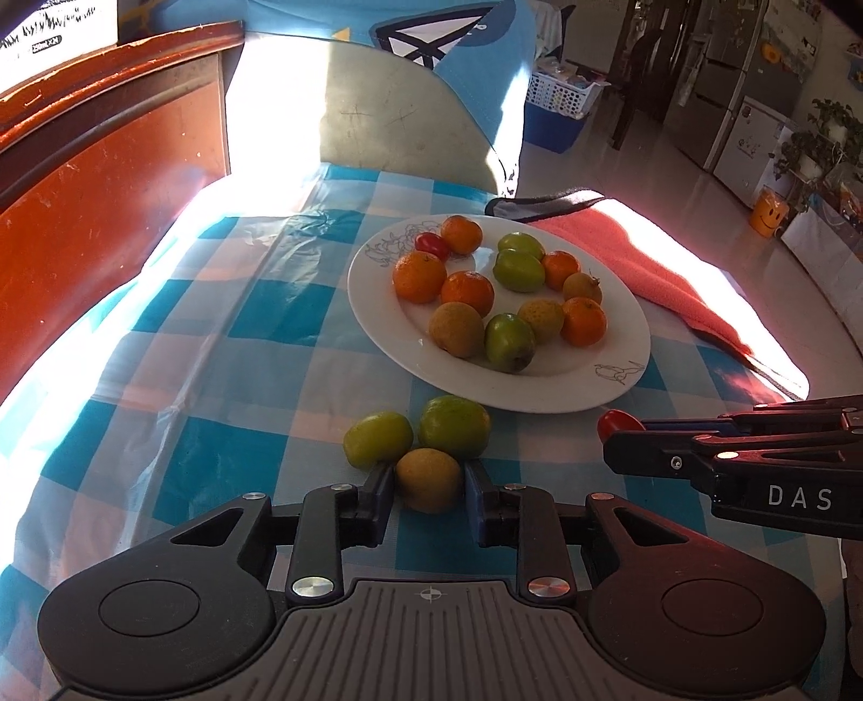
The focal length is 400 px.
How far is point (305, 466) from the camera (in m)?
0.174
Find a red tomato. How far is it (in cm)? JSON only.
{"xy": [615, 419], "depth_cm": 16.8}
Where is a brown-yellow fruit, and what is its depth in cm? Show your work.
Position in the image: (457, 329)
Edges: (428, 330), (484, 330)
Span in the image = 484 − 428 = 56 px
True span ≈ 2.9 cm
Distance from the camera = focal length × true span / span in the image = 400 × 2.9 / 56 = 20.7 cm
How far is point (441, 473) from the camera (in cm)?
15.0
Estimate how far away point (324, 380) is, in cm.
20.5
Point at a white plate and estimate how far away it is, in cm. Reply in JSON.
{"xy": [564, 378], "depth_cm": 21.5}
